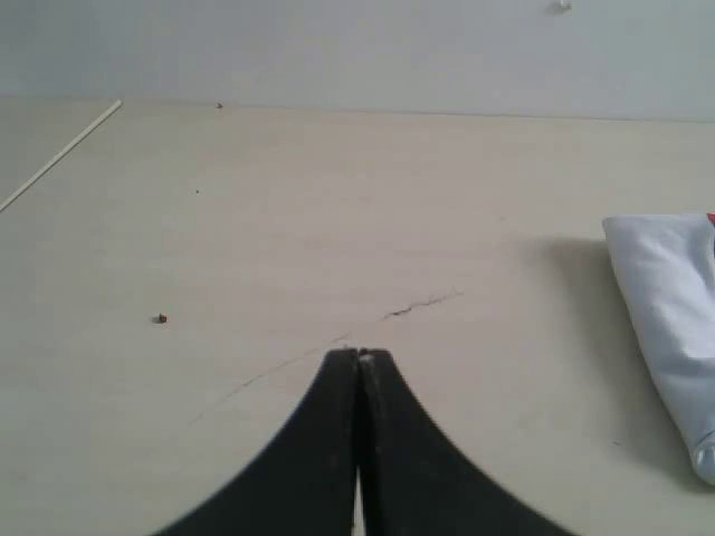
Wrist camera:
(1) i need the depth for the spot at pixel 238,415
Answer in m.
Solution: 0.311 m.
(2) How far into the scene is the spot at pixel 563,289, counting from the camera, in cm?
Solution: 40.0 cm.
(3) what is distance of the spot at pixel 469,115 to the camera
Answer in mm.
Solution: 656 mm.
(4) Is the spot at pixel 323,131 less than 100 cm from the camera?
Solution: Yes.
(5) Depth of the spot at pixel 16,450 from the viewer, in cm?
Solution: 29.3 cm.
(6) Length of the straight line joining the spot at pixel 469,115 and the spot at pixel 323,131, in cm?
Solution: 17.8 cm.
